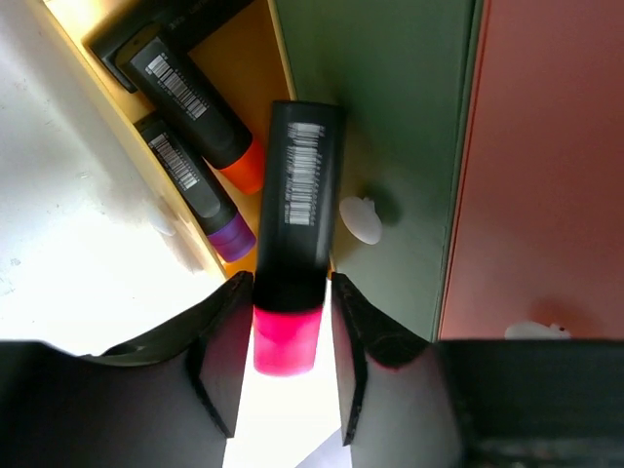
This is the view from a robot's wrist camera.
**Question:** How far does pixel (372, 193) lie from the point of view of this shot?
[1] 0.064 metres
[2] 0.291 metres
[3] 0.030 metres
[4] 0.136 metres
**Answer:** [4]

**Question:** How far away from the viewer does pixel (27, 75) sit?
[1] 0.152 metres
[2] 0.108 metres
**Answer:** [1]

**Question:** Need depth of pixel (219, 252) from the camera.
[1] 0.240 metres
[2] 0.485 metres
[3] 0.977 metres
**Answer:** [1]

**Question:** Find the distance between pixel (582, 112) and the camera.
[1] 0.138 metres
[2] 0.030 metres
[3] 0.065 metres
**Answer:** [3]

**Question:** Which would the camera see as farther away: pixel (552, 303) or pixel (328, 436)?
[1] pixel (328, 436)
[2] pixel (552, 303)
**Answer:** [1]

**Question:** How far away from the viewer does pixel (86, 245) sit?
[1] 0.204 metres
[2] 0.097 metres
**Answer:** [1]

